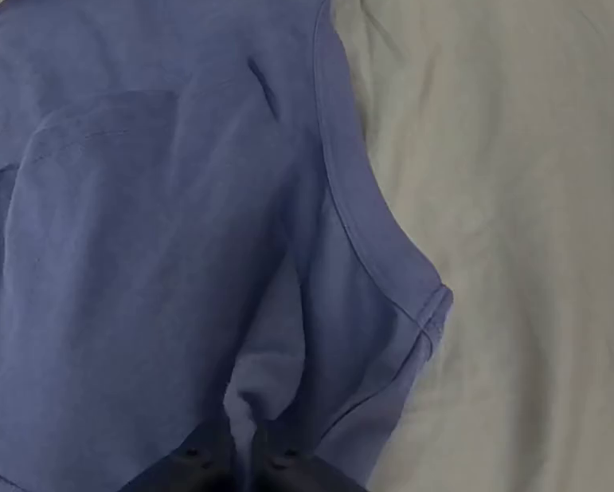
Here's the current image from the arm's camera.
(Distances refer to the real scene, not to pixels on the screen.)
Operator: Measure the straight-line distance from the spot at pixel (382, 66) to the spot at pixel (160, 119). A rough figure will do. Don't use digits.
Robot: eleven centimetres
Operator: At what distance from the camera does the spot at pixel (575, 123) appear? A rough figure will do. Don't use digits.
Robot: eighteen centimetres
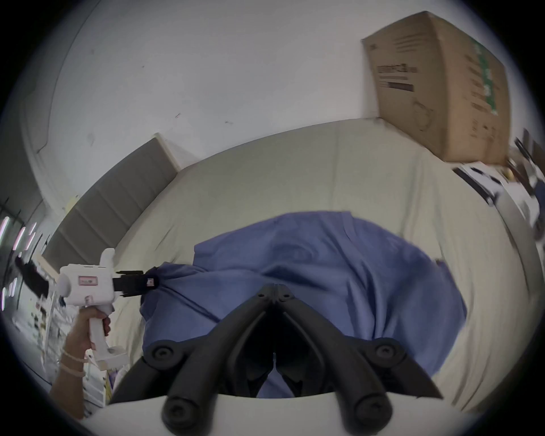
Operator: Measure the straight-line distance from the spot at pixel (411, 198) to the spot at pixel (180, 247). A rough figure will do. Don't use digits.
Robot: fifty-seven centimetres
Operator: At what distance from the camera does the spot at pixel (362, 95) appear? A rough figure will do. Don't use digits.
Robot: sixty-five centimetres
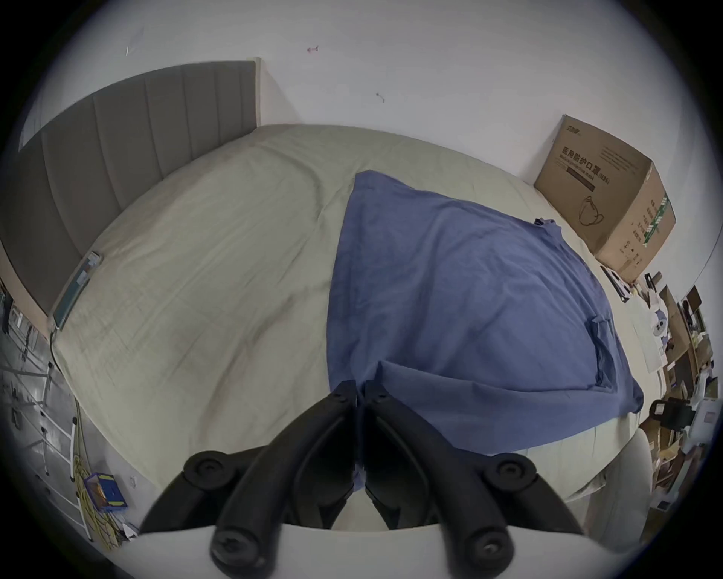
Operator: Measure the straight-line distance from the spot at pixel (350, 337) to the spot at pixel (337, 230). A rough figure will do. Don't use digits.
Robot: sixteen centimetres
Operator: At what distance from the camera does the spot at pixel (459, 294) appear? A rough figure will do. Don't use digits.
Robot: twenty-two centimetres
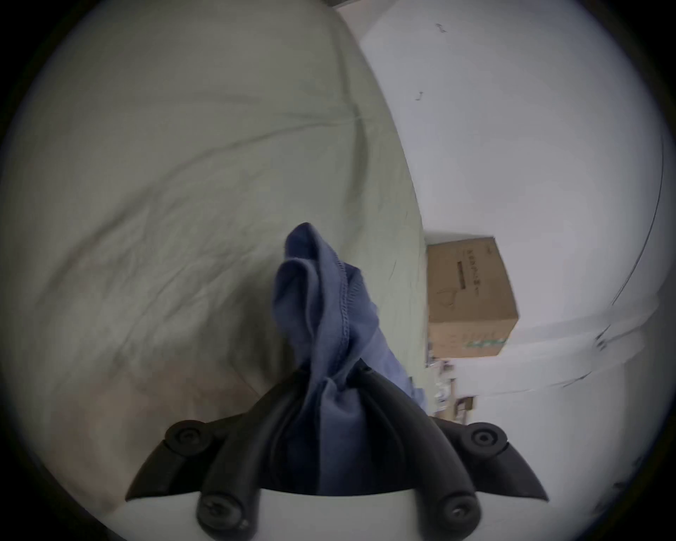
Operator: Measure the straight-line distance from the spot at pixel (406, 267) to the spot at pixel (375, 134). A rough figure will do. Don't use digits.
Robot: thirty-six centimetres
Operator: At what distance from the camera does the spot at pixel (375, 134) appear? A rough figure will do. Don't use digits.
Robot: forty-two centimetres
